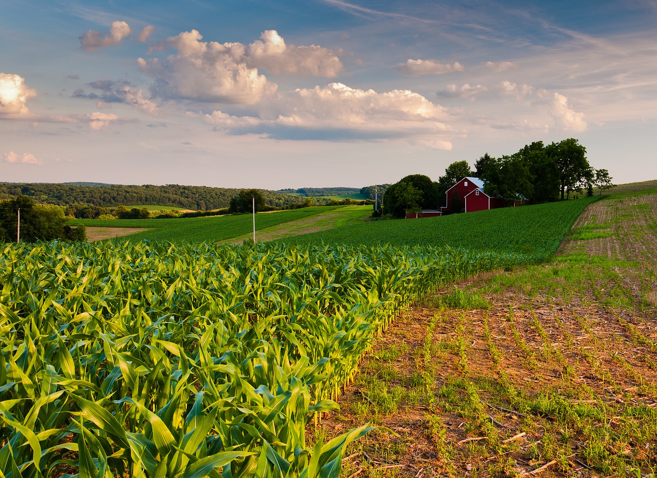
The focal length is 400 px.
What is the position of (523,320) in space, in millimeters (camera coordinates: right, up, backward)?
(3913, -1633, -8109)

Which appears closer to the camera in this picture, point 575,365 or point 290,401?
point 290,401

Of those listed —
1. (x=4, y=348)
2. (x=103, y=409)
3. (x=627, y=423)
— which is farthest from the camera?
(x=627, y=423)

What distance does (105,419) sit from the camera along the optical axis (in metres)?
2.27

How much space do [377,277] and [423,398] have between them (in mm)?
3077

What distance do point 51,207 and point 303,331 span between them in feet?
175

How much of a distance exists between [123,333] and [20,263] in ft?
17.8

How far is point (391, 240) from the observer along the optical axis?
105 ft

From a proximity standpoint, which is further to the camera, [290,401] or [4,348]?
[4,348]

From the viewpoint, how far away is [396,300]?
7.86 m

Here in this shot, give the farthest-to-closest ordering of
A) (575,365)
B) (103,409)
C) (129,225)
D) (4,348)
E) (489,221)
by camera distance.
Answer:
1. (129,225)
2. (489,221)
3. (575,365)
4. (4,348)
5. (103,409)

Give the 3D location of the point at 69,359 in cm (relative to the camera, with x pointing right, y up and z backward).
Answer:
(-190, -88, -297)

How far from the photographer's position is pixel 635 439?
12.4ft

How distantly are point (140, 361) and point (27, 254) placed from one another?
27.2ft

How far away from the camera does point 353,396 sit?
4.68 meters

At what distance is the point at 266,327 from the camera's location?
15.7ft

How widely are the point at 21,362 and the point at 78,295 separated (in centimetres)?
195

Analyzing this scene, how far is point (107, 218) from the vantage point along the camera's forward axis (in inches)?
3135

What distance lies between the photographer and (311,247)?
40.1 feet

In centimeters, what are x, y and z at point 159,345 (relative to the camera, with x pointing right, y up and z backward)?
(-153, -96, -366)

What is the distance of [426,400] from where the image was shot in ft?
14.8

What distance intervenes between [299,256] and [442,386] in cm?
497

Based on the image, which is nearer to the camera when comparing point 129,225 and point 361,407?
point 361,407
